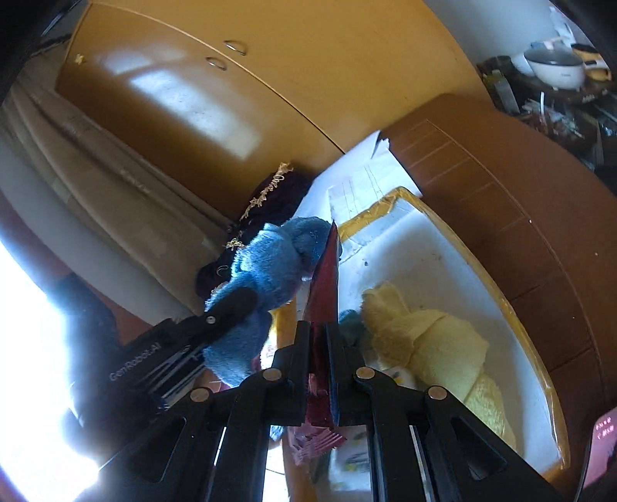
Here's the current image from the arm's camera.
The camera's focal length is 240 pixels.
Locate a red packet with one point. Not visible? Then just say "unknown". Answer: x=323, y=286
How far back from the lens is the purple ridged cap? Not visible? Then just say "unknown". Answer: unknown
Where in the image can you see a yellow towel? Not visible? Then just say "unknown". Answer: x=436, y=348
